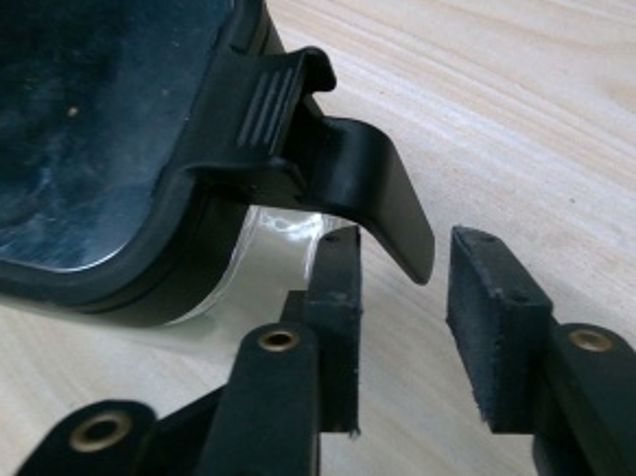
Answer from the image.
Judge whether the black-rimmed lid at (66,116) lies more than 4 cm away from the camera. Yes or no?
yes

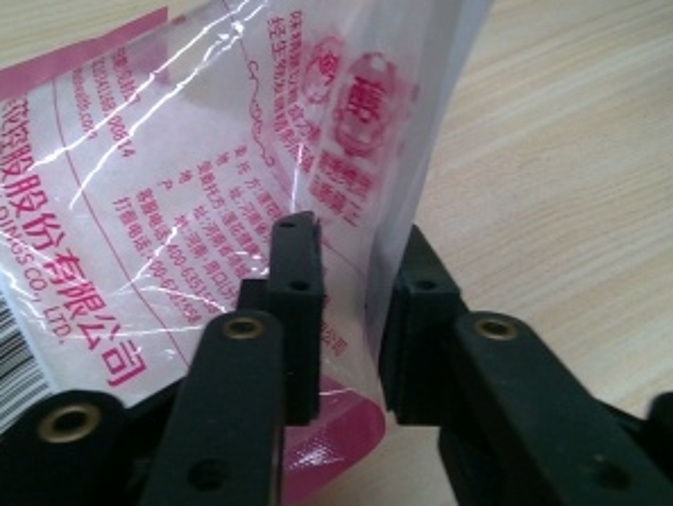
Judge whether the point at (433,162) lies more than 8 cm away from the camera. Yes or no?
yes

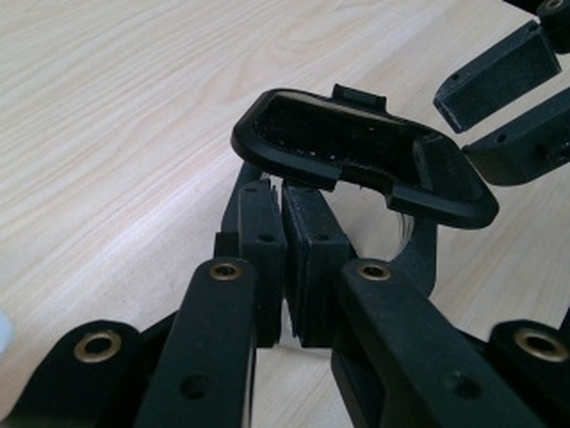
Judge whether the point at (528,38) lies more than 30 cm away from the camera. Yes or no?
no

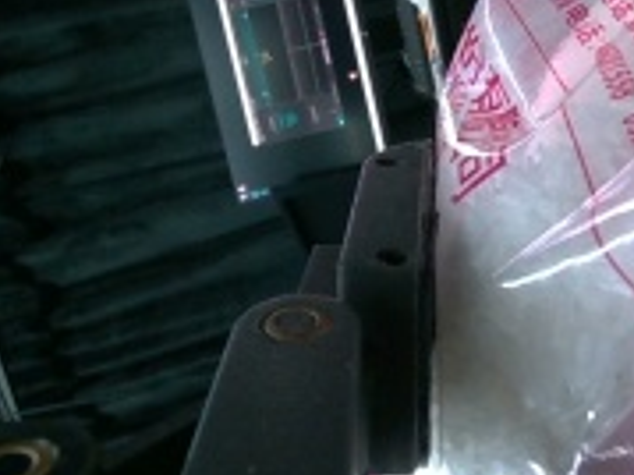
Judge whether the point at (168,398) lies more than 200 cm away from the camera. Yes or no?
yes

